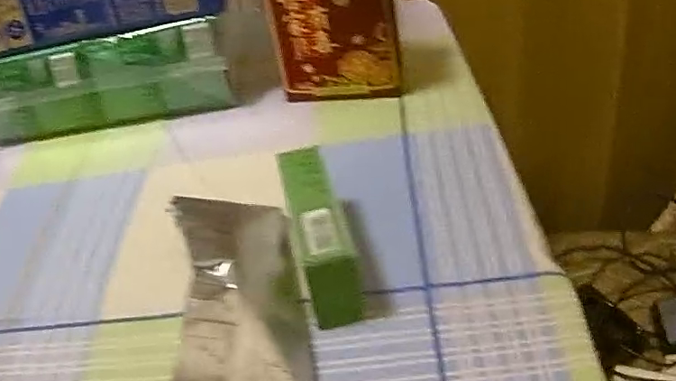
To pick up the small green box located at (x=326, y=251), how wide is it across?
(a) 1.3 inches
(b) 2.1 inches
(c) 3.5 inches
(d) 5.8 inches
(a)
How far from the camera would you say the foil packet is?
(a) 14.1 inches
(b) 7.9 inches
(a)
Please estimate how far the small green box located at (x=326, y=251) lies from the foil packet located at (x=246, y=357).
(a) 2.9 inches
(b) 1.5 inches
(a)
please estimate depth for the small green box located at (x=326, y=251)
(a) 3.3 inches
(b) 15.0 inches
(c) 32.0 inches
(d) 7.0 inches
(b)
